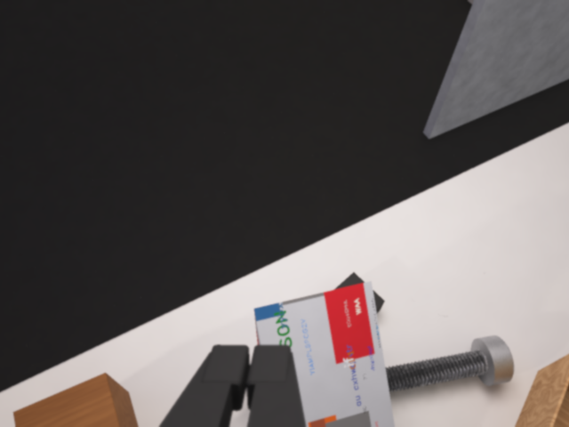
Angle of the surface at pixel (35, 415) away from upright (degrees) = 90
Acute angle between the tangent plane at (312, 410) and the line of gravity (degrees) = 53
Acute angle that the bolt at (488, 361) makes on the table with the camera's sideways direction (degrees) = 9
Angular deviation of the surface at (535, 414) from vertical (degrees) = 0
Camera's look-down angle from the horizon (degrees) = 57
